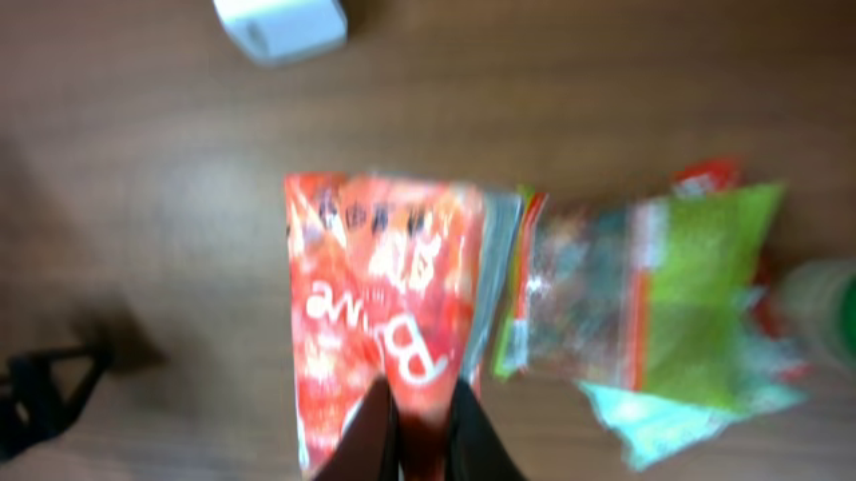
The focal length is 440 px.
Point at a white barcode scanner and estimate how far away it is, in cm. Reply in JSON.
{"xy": [284, 31], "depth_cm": 34.2}
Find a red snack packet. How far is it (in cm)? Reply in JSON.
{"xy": [384, 233], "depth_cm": 8.8}
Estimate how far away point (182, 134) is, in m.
0.394
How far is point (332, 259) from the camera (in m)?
0.094
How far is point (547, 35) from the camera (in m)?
0.335
